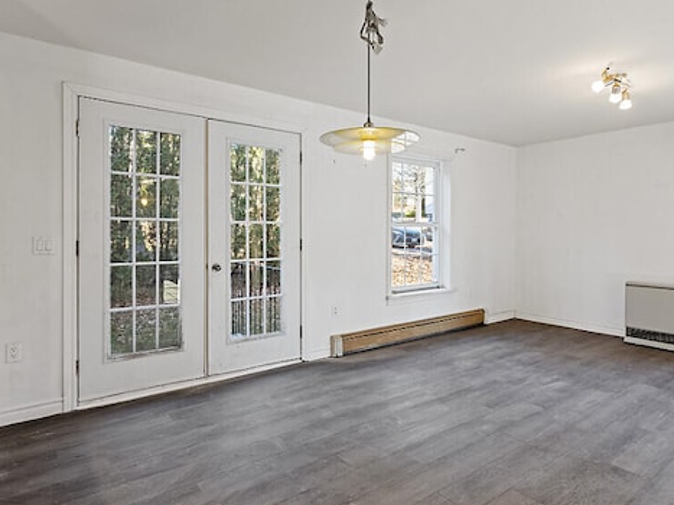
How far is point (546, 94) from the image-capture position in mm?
4182

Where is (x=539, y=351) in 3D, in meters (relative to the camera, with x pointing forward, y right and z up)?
(4.97, 2.13, -1.04)

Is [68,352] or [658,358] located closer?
[68,352]

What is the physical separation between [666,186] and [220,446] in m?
5.36

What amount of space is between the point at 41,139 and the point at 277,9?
1.83 meters

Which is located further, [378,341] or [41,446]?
[378,341]

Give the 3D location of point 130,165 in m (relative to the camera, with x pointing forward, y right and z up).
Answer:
(3.44, -1.54, 0.65)

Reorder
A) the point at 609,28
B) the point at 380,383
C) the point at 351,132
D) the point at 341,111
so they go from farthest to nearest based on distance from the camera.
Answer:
the point at 341,111, the point at 380,383, the point at 609,28, the point at 351,132

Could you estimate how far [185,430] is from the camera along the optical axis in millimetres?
2992

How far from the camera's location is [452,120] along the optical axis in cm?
520

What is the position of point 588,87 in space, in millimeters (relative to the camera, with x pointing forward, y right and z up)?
(3951, 2157, 1423)

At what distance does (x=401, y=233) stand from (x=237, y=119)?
2.49 m

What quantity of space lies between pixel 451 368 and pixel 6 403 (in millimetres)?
3437

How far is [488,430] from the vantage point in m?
3.03

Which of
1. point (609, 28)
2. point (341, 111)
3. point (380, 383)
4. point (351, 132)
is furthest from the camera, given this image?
point (341, 111)

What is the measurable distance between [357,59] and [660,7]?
1840 mm

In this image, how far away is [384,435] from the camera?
9.70 ft

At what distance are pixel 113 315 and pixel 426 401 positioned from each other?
2.39 metres

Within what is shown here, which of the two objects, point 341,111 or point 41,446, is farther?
point 341,111

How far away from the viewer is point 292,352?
443cm

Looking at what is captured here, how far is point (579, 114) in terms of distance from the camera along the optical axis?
488 cm

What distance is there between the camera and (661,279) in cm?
532

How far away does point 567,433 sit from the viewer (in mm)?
3010
